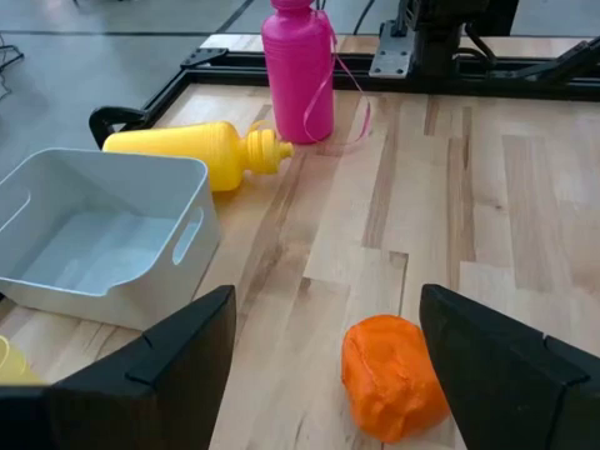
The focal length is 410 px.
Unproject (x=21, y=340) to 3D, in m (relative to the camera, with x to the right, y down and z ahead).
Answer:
(-0.238, 0.099, 0.339)

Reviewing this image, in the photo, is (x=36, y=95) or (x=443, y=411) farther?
(x=36, y=95)

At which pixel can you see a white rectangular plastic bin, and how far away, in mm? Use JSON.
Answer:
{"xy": [78, 238], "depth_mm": 412}

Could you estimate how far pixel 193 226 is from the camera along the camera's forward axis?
382mm

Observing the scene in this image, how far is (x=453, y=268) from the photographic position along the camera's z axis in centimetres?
35.0

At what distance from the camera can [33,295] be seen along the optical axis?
12.79 inches

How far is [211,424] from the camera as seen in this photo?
8.5cm

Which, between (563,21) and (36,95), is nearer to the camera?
(563,21)

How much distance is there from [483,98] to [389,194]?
0.221 m

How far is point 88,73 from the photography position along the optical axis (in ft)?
9.251

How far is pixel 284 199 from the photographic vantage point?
1.407 ft

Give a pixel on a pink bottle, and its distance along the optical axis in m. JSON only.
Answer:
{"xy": [300, 69], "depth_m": 0.421}

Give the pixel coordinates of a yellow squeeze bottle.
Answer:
[203, 149]

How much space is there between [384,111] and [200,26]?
3119mm

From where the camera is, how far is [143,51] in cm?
296.1

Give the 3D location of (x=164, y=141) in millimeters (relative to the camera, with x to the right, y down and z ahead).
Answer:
(-139, -85, 414)

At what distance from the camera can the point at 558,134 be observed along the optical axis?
0.458 metres

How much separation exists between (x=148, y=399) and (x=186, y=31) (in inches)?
139.23

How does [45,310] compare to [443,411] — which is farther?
[45,310]

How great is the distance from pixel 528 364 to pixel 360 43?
660 mm
